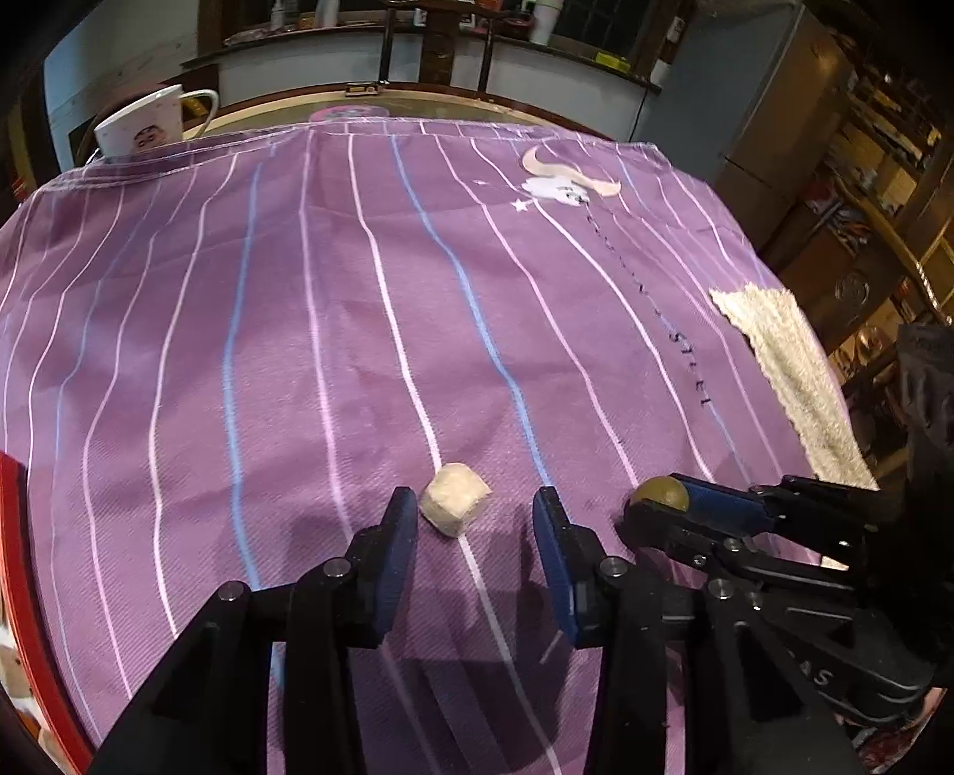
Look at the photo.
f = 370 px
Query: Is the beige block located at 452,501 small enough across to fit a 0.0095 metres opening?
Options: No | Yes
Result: No
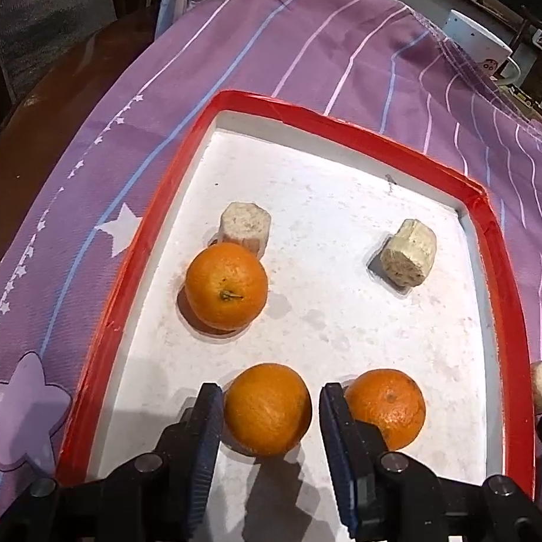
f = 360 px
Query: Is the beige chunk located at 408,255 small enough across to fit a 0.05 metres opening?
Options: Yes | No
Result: Yes
